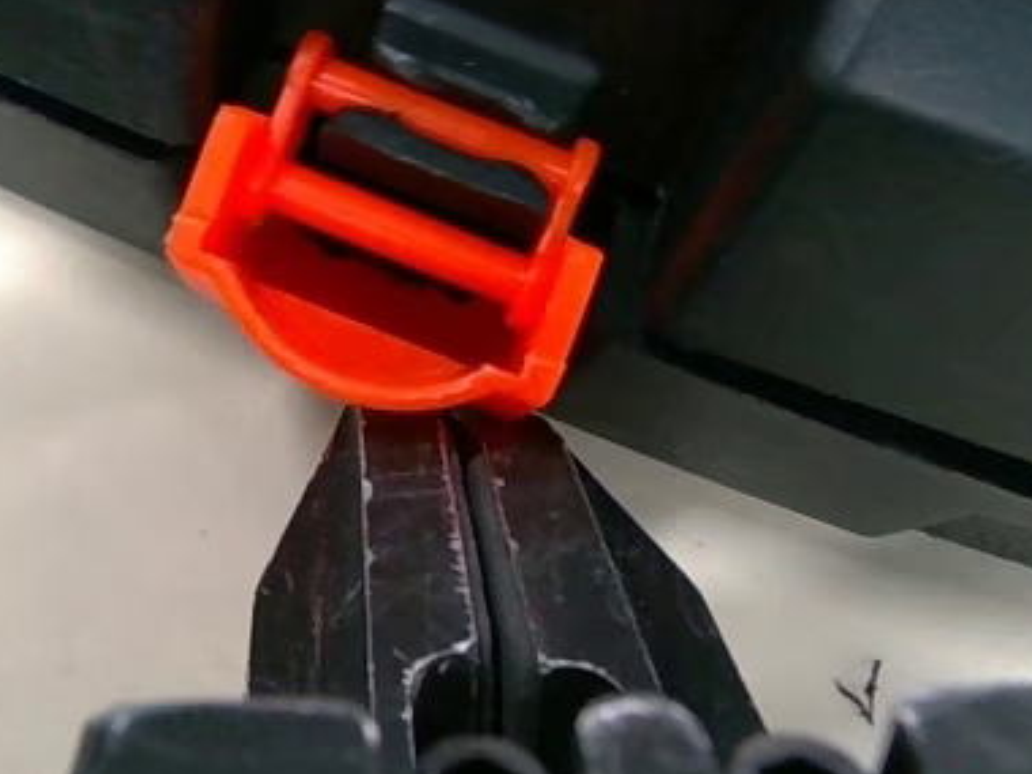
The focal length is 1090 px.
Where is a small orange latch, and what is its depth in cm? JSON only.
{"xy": [389, 264], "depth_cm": 7.8}
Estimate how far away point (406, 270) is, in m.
0.078
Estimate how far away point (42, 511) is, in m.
0.105
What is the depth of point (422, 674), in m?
0.060
